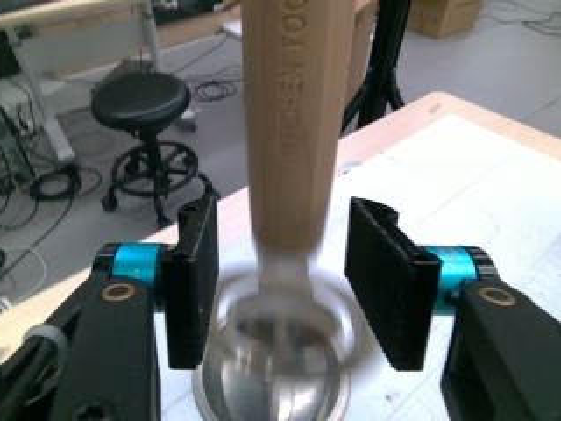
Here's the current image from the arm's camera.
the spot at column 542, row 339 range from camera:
0.060 meters
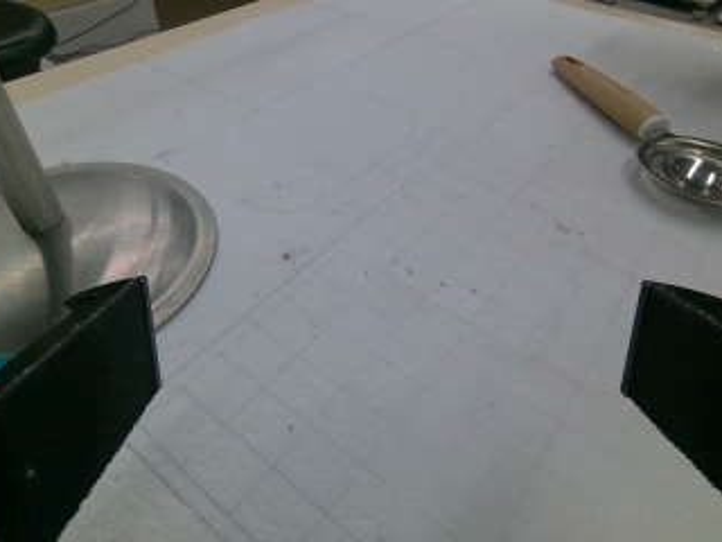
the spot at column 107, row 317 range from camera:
0.075 meters
